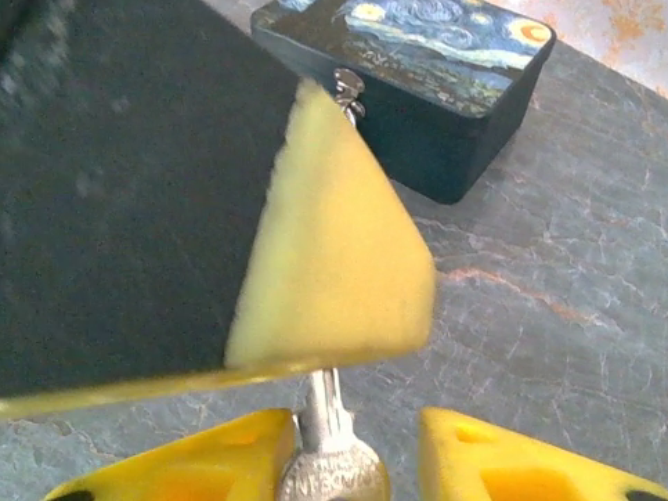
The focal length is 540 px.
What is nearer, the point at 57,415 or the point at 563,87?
the point at 57,415

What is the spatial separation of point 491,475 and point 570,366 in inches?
9.37

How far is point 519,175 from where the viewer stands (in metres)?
0.372

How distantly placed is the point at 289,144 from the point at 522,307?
0.883ft

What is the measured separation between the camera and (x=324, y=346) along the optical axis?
0.204 ft

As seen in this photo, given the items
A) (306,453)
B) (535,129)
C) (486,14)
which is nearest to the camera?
(306,453)

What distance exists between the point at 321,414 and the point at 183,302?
0.107 feet

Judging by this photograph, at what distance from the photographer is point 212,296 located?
56mm

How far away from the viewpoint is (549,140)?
0.398m

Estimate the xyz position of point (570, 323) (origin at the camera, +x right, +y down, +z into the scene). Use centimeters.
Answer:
(13.3, 4.1, 29.8)

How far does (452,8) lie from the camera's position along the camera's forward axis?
1.193ft

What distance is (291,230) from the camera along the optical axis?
0.061 metres

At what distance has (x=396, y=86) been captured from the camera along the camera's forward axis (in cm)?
30.9

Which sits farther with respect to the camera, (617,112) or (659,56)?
(659,56)

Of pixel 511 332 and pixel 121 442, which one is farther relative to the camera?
pixel 511 332

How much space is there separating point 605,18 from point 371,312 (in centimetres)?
52.3

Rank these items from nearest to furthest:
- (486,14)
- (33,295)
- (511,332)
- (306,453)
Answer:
(33,295)
(306,453)
(511,332)
(486,14)

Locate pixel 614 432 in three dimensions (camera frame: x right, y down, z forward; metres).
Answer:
(0.137, 0.089, 0.260)

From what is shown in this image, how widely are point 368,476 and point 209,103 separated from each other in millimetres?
55

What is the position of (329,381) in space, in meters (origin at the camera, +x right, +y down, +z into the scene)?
(-0.001, 0.019, 0.080)

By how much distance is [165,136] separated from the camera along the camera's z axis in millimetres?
59

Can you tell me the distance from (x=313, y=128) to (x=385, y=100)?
0.268m

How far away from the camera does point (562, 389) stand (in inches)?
10.77
